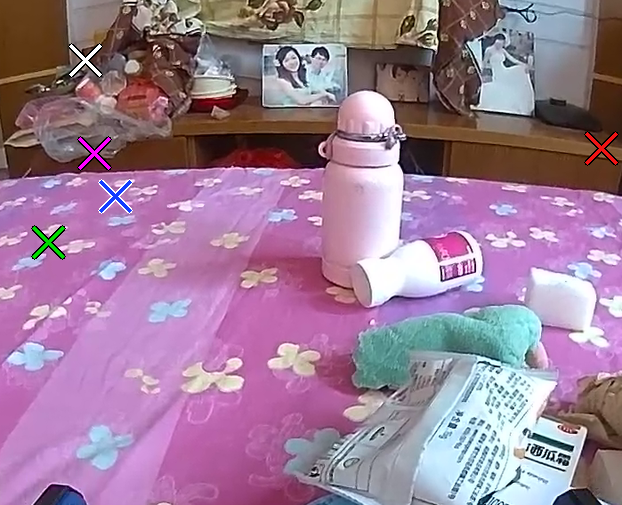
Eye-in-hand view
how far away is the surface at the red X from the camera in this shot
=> 1.40 m
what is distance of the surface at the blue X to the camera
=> 0.75 m
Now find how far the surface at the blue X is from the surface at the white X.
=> 1.09 m
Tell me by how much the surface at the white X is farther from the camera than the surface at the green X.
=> 0.98 m
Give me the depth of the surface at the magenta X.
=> 1.45 m
